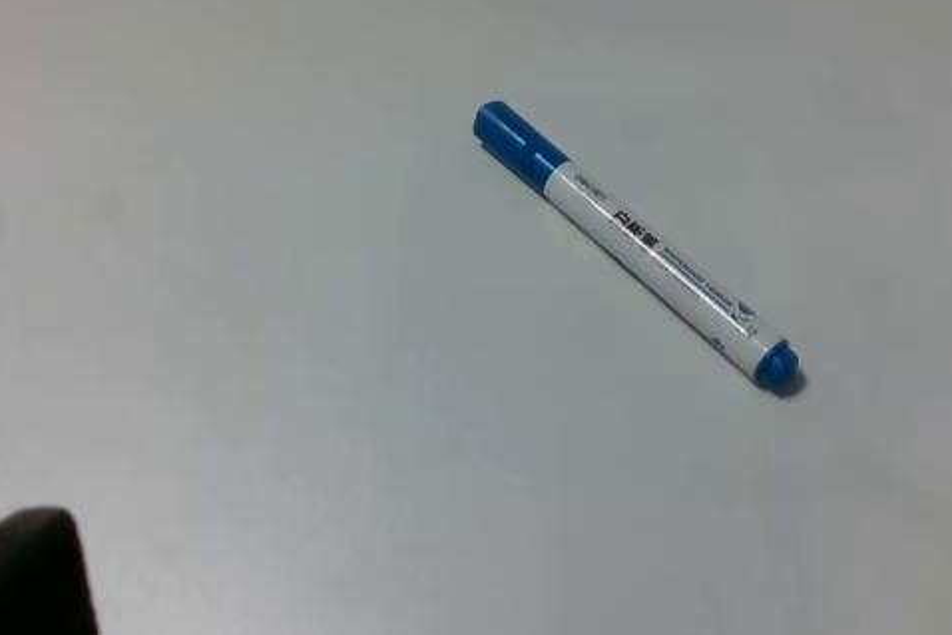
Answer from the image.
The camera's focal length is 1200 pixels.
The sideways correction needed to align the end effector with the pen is 2.7 centimeters to the right.
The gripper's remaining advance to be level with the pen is 25.6 centimeters.
